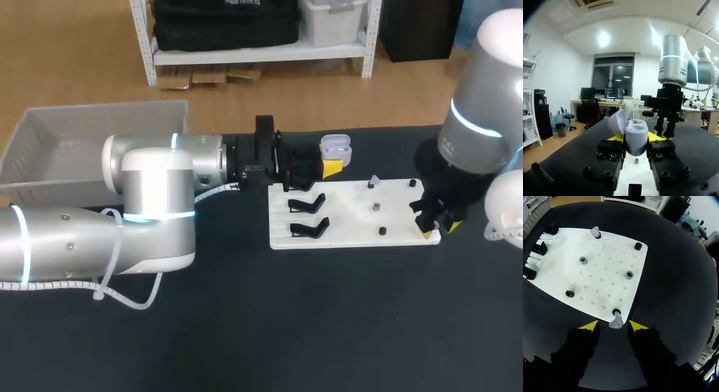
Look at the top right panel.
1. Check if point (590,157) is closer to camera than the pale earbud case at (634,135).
No.
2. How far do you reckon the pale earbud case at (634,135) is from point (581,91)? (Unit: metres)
2.959
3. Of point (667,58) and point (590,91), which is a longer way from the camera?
point (590,91)
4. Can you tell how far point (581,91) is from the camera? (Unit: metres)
2.694
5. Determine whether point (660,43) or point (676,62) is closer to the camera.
point (676,62)
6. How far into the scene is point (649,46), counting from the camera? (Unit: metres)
2.203
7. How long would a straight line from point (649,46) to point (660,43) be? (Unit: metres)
0.378
